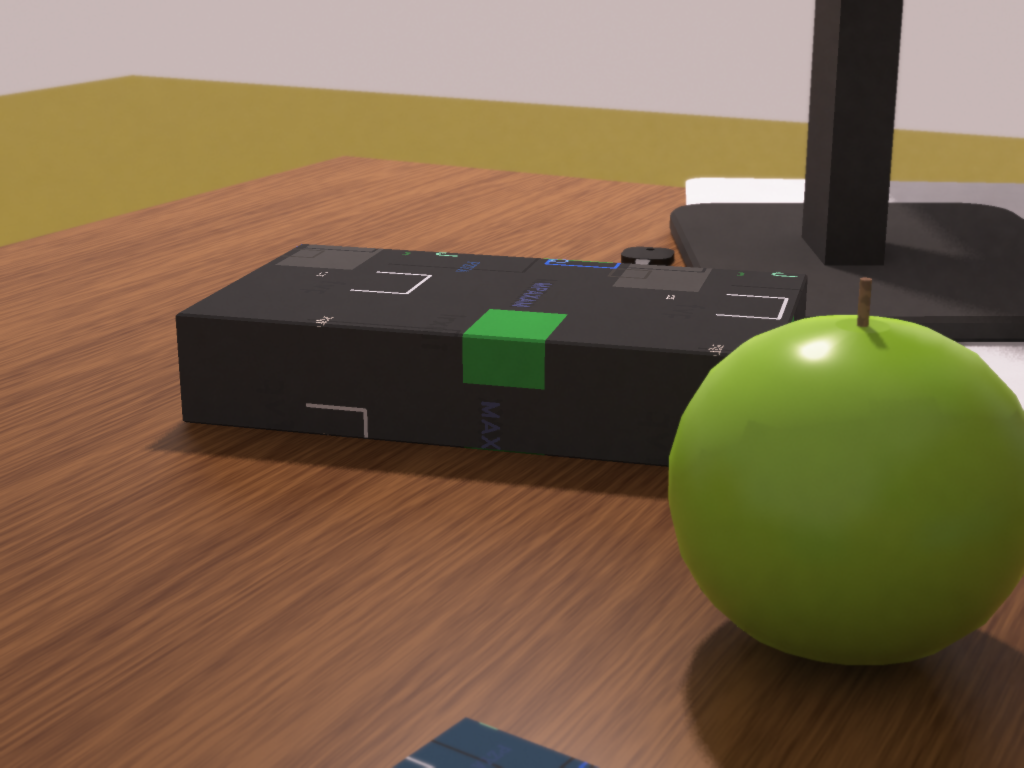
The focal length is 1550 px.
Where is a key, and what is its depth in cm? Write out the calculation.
Position in the image: (648, 256)
Endpoints: (621, 254), (673, 257)
Span in the image = √((673 − 621)² + (257 − 254)²) = 52 px
True span ≈ 2.4 cm
Depth = focal length × true span ÷ span in the image = 1550 × 2.4 ÷ 52 = 71.5 cm
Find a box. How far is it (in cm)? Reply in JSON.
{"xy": [472, 348], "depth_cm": 46.1}
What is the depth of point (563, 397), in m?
0.46
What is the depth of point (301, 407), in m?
0.48
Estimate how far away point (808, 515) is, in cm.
30.6
